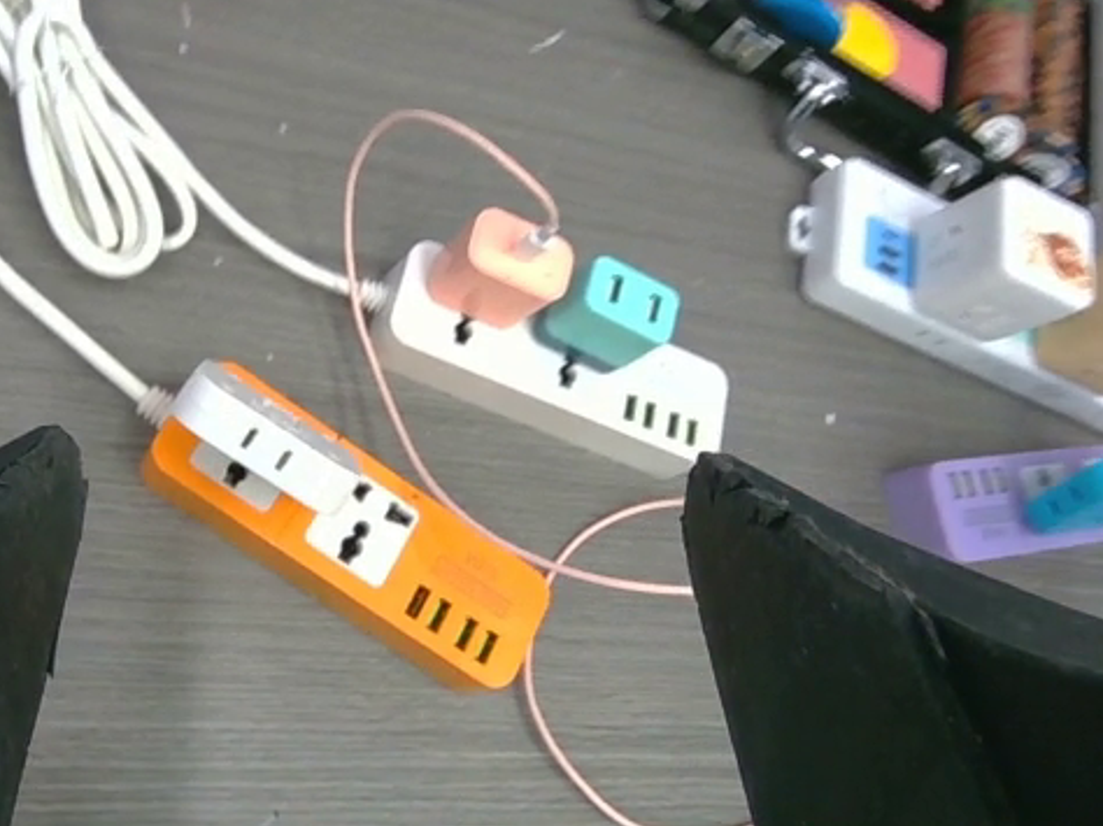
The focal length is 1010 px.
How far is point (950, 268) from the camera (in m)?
0.492
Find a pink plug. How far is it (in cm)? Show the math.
Location: (496, 278)
Edges: (448, 246), (560, 297)
Size in the image = sqrt((560 - 448)^2 + (297 - 246)^2) = 123 px
Real size: about 4.7 cm
Distance from the camera = focal length * real size / size in the image = 1010 * 4.7 / 123 = 38.6 cm
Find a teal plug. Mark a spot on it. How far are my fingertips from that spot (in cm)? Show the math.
Where the fingertips would meet: at (383, 464), depth: about 14.9 cm
Teal plug: at (606, 324), depth: about 39.1 cm
Ahead = object depth - fingertip depth = 39.1 - 14.9 = 24.2 cm
Right of the fingertips: about 8.1 cm
Down from the fingertips: about -2.4 cm
Straight-line distance = sqrt(ahead^2 + right^2 + down^2) = sqrt(24.2^2 + 8.1^2 + (-2.4)^2) = 25.6 cm
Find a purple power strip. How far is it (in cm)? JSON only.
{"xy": [957, 499], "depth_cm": 48.2}
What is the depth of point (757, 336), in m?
0.510
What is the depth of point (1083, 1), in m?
0.654
